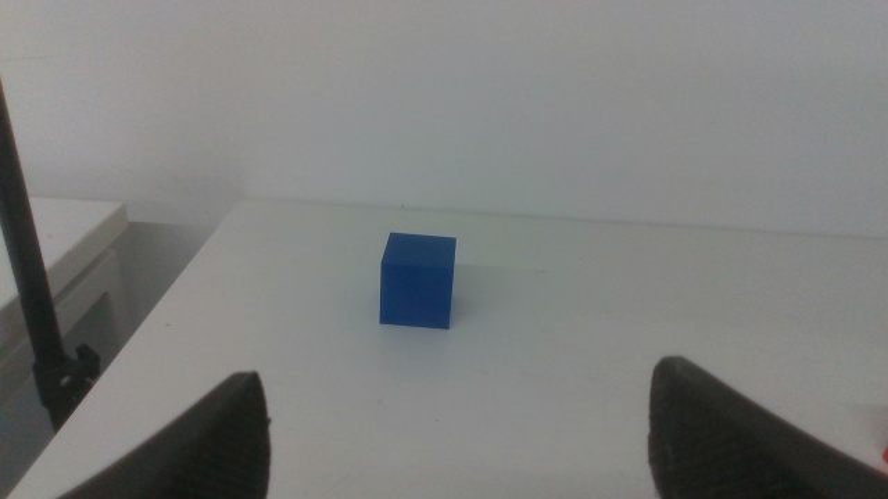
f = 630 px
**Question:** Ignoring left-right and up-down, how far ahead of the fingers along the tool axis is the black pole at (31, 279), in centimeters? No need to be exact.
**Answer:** 30 cm

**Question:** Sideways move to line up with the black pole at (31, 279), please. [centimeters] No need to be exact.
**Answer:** left: 29 cm

